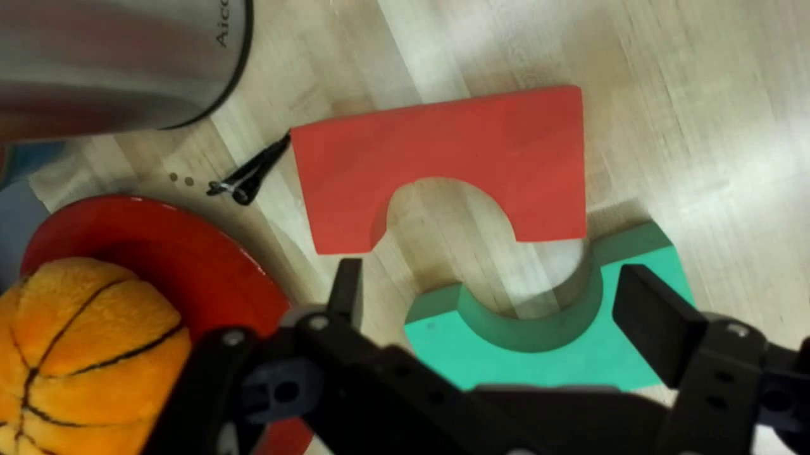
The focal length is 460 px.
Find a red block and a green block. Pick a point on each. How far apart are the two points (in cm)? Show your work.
Red block: at (443, 145), depth ≈ 23.7 cm
Green block: at (538, 364), depth ≈ 26.3 cm
Offset in the image plane ≈ 13.2 cm
Depth offset = 26.3 - 23.7 = 2.6 cm
Distance = sqrt(offset in the image plane^2 + depth offset^2) = sqrt(13.2^2 + 2.6^2) = 13.5 cm
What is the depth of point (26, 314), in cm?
27.6
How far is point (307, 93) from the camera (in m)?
0.284
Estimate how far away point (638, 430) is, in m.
0.085
